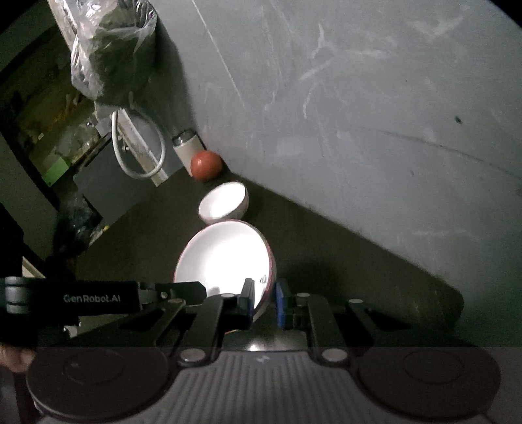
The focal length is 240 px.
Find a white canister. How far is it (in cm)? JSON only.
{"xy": [187, 143], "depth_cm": 53.4}
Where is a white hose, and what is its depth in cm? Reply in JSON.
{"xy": [127, 171], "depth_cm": 68.0}
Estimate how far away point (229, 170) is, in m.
0.538
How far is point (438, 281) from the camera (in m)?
0.206
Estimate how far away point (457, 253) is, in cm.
17.4
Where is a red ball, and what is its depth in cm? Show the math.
Location: (205, 164)
Edge pixels: (190, 169), (222, 161)
Apparent span = √((222 − 190)² + (169 − 161)²) = 33 px
Actual span ≈ 7.2 cm
Depth = focal length × actual span / apparent span = 240 × 7.2 / 33 = 52.4 cm
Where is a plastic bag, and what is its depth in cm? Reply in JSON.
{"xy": [113, 55], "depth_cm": 27.6}
